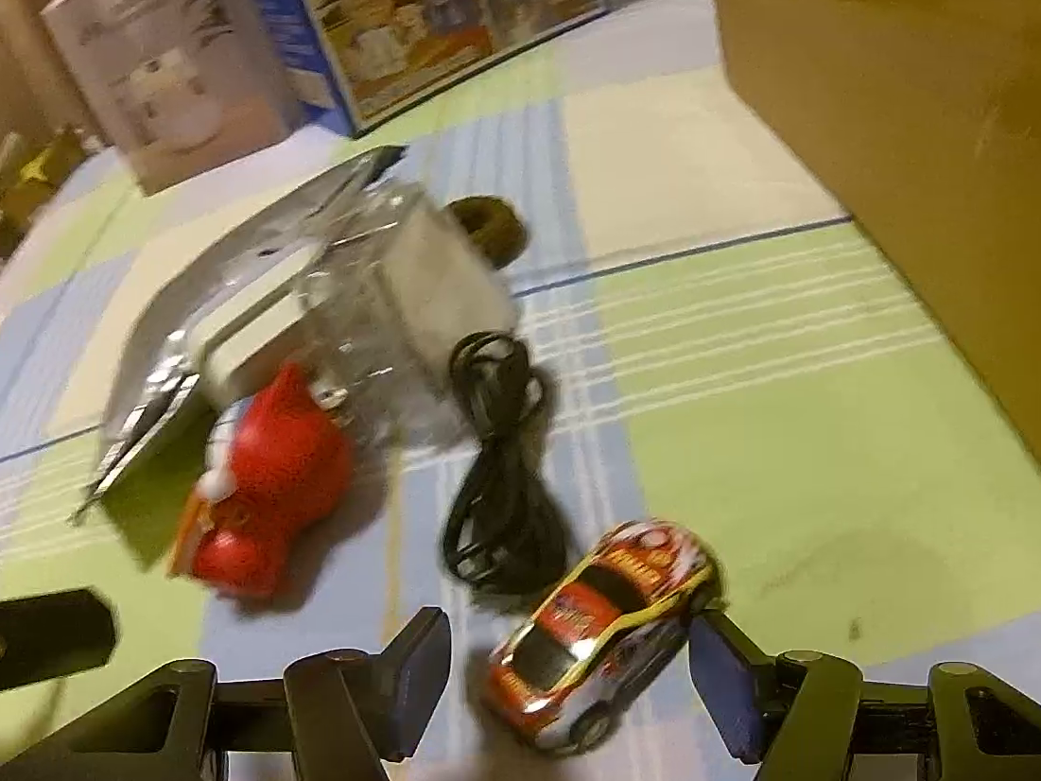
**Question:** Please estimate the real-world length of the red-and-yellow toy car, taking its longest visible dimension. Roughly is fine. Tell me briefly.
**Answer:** Around 6 cm, longest side.

